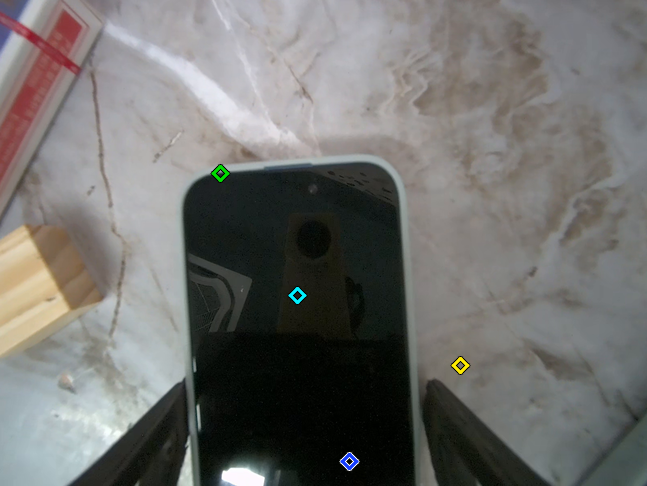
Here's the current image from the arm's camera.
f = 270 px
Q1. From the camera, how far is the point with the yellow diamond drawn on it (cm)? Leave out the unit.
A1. 10.1

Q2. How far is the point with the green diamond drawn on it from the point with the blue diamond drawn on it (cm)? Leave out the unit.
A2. 9.6

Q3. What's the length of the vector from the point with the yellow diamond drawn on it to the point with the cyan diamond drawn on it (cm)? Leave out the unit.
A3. 6.4

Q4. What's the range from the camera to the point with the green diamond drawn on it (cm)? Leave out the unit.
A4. 8.9

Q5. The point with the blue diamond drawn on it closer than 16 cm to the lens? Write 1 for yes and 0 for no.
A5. 1

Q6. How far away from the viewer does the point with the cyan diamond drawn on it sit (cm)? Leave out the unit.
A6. 8.7

